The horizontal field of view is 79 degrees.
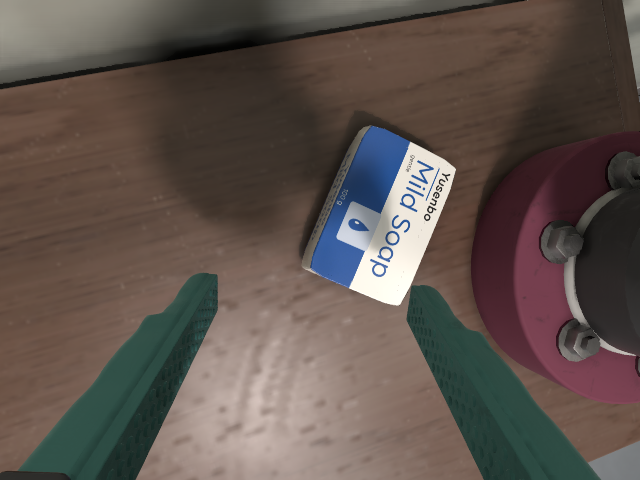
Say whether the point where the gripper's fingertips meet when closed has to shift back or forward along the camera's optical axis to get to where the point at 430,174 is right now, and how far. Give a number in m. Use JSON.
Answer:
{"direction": "forward", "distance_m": 0.058}

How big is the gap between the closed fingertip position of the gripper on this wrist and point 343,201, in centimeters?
6.9

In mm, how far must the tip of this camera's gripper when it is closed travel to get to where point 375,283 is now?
64

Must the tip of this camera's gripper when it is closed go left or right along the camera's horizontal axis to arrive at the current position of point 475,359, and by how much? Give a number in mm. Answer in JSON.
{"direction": "right", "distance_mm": 47}

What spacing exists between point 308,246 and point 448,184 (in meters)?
0.090

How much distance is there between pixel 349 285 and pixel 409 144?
0.286 feet

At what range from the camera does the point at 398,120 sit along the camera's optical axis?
0.255 metres

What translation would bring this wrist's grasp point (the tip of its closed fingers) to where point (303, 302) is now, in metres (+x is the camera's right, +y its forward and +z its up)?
(-0.008, 0.081, -0.015)

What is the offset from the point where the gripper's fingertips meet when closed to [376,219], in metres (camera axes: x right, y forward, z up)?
(0.034, 0.053, 0.036)

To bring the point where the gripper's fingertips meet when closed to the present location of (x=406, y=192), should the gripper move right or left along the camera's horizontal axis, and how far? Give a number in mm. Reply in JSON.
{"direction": "right", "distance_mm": 52}

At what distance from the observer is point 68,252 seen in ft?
0.725

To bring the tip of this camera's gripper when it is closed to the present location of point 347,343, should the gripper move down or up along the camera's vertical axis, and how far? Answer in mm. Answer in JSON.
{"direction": "down", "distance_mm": 43}

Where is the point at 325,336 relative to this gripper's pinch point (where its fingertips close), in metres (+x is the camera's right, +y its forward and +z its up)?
(0.006, 0.085, -0.038)

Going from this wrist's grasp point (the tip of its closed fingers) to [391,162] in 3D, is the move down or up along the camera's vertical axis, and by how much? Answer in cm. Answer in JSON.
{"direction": "up", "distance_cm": 6.8}

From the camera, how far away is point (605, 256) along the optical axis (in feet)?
0.681

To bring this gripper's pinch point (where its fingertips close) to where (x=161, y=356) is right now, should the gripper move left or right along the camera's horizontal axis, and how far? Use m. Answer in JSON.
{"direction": "left", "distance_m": 0.040}

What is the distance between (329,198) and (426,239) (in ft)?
0.202

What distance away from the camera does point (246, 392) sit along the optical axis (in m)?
0.243

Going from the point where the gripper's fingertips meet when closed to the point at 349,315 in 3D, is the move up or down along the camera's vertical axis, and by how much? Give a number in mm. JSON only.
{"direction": "down", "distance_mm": 25}

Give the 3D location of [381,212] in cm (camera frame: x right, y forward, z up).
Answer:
(3.5, 22.0, 1.6)
